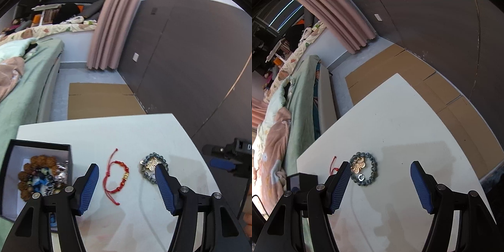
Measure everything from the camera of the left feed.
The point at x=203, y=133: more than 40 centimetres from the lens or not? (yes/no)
yes

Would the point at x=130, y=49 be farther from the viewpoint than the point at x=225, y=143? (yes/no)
yes

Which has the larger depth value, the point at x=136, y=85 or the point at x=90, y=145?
The point at x=136, y=85, it's more distant.

